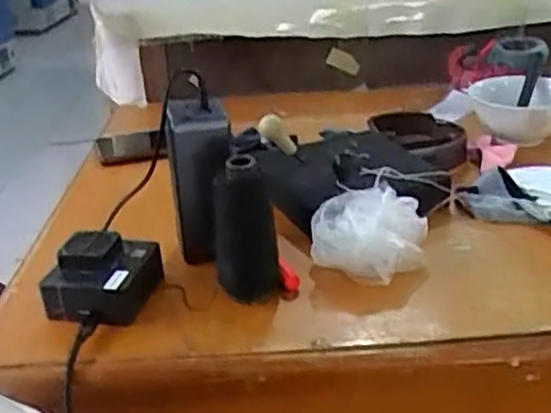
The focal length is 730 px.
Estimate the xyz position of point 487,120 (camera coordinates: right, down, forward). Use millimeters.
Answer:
(250, -102, 857)

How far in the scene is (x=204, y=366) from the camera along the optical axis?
0.517 metres

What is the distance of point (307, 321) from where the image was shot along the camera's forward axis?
549 millimetres

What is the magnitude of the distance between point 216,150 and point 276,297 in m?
0.126

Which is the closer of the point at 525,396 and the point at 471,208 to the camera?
the point at 525,396

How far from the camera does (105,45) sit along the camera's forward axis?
111.0cm

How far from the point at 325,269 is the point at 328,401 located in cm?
11.8

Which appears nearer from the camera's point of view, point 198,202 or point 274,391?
point 274,391

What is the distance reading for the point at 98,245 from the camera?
57.5cm

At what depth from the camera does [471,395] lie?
1.726 ft

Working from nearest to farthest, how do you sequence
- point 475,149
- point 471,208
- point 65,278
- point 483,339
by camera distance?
point 483,339, point 65,278, point 471,208, point 475,149

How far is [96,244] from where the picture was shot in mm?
574

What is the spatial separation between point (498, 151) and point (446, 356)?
1.119 ft

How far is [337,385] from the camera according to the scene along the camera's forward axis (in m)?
0.515

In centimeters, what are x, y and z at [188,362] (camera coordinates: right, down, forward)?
(-6.1, 10.9, 51.7)

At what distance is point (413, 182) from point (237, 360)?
0.873 ft

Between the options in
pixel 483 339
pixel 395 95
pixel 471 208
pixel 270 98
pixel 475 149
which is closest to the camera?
pixel 483 339

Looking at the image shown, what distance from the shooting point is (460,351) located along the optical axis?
1.676ft

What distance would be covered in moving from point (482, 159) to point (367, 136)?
128 mm

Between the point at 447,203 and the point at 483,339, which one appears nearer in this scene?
the point at 483,339

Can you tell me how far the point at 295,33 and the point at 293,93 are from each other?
0.092 metres

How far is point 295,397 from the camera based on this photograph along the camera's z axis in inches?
20.58

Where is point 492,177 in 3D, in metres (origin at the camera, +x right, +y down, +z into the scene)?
(0.215, -0.029, 0.723)
